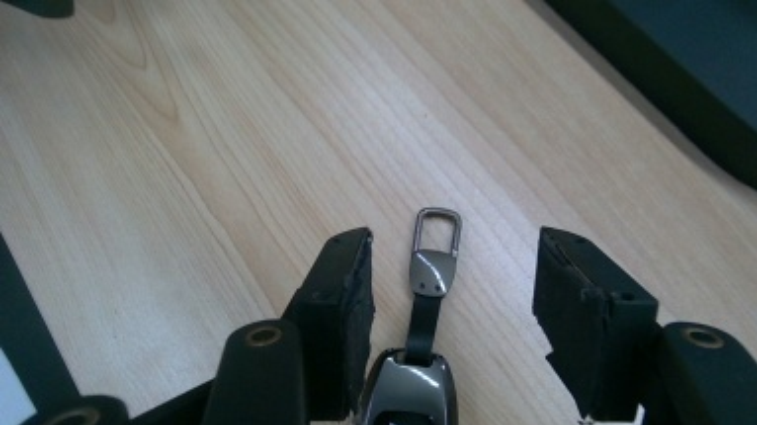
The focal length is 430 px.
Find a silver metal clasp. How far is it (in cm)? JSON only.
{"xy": [431, 261], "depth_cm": 19.3}
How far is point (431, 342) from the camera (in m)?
0.177
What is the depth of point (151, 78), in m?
0.231
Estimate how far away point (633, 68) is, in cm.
21.8
